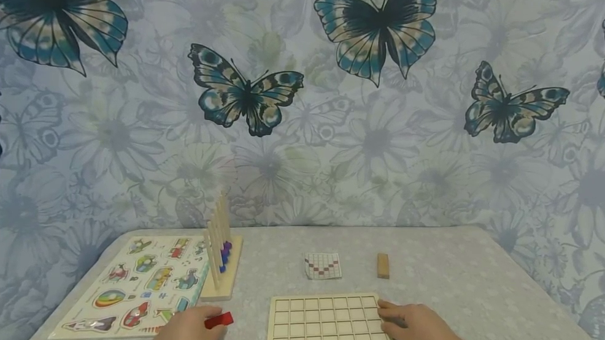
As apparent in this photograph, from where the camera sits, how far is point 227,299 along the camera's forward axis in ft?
1.931

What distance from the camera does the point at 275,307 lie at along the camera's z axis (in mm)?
564

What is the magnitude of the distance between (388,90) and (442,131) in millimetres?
174

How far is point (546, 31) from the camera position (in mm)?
602

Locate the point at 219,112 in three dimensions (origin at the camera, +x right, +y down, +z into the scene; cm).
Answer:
(-18.3, -14.1, 67.8)

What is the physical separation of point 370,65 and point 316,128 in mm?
186

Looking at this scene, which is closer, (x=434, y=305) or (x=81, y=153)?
(x=434, y=305)

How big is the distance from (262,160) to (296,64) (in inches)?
9.84

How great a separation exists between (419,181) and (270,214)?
16.04 inches

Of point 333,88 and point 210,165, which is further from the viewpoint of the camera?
point 210,165

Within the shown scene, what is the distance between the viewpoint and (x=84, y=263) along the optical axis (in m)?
0.694

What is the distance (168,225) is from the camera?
81.0 centimetres

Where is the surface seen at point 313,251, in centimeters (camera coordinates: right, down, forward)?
(2.9, 22.4, 71.8)

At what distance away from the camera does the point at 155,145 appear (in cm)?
69.1

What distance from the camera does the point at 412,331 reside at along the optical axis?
44.7cm

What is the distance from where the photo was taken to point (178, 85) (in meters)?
0.631

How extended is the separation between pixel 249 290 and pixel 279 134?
38.7cm

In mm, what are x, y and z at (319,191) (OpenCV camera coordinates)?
(43, 62, 755)

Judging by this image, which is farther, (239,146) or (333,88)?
(239,146)

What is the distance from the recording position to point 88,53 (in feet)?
2.028

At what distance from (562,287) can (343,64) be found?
0.682m
